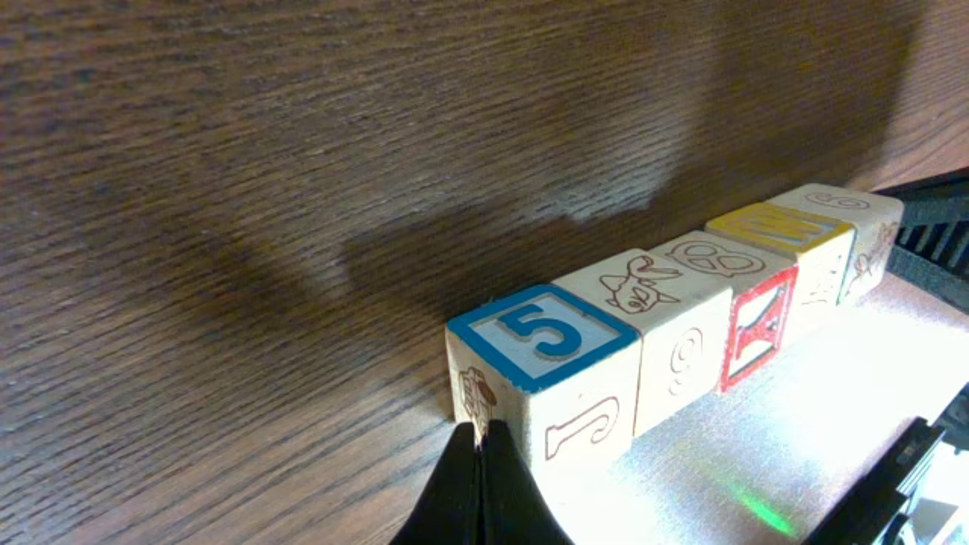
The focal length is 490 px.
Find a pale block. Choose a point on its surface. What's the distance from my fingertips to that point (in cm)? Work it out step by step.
Where the fingertips would meet: at (480, 447), depth ≈ 9.5 cm
Pale block: at (668, 300), depth ≈ 10.7 cm
Ahead = object depth − fingertip depth = 10.7 − 9.5 = 1.2 cm
Right of the fingertips ≈ 4.1 cm
Down from the fingertips ≈ -2.8 cm
Total distance = √(ahead² + right² + down²) = √(1.2² + 4.1² + (-2.8)²) = 5.1 cm
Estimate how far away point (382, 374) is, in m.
0.103
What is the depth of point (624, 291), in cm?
11.1
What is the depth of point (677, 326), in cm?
10.3
